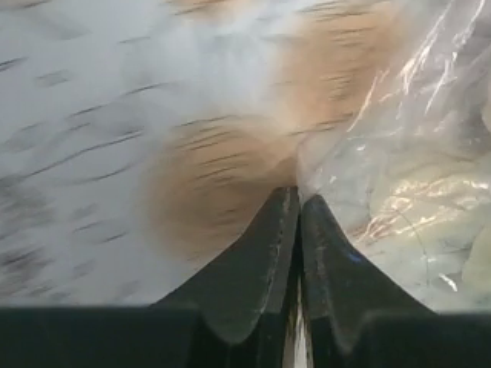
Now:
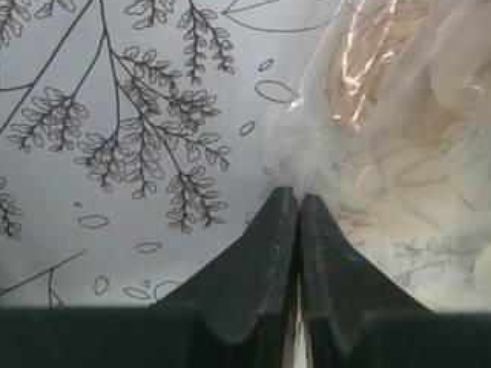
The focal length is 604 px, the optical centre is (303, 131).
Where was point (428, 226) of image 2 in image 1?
hidden
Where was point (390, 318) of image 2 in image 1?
on the gripper
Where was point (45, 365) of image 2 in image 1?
on the gripper
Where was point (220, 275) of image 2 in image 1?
on the gripper
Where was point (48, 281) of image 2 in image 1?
out of view
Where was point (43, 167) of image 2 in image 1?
out of view
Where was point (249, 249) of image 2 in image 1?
on the gripper
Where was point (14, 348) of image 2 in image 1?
on the gripper
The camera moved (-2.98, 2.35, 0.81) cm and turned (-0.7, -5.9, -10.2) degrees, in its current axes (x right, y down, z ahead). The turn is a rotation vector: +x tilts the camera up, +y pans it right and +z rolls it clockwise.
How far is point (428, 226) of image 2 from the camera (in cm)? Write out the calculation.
Match in image 1: hidden, so can't triangulate
Depth by eye ≈ 16.0 cm
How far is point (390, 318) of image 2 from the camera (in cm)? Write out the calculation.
Match in image 1: it moves with the camera, so can't triangulate
Depth by eye ≈ 3.3 cm
